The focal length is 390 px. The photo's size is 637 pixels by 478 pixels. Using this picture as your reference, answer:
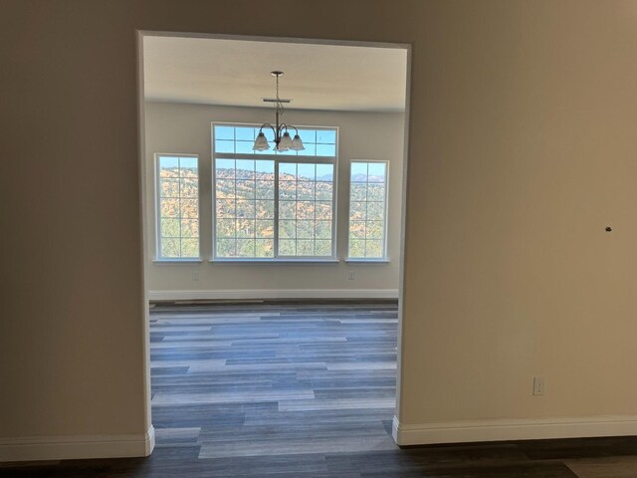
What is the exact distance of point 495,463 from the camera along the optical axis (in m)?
2.14

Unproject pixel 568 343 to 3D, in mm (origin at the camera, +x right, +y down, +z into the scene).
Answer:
(1467, 610, 2301)

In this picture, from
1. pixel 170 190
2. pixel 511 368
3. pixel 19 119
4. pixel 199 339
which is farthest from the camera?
pixel 170 190

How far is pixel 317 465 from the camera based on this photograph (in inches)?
82.1

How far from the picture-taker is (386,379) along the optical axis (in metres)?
3.10

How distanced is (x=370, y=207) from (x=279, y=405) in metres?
3.59

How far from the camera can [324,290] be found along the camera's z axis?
5.68 meters

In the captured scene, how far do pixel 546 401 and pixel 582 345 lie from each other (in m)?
0.40

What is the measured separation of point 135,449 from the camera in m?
2.13

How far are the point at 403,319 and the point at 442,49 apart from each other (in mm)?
1451

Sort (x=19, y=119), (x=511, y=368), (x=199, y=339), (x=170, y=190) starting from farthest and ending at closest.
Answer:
(x=170, y=190) → (x=199, y=339) → (x=511, y=368) → (x=19, y=119)

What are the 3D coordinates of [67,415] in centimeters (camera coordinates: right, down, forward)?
(-134, 94, 209)

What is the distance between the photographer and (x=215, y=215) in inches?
216

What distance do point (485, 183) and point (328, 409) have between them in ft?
5.73

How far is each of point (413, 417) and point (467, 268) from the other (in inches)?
35.9

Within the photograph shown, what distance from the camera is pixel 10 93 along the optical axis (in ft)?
6.19

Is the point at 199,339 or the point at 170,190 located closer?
the point at 199,339

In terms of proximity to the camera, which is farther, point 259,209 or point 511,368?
point 259,209

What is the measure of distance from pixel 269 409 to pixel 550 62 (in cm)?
266

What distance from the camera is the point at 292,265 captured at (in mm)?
5598

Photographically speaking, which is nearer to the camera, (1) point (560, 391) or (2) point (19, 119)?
(2) point (19, 119)

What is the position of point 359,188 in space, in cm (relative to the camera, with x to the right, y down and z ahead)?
(60, -73, 566)

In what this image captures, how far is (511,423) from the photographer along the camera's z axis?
7.64 ft
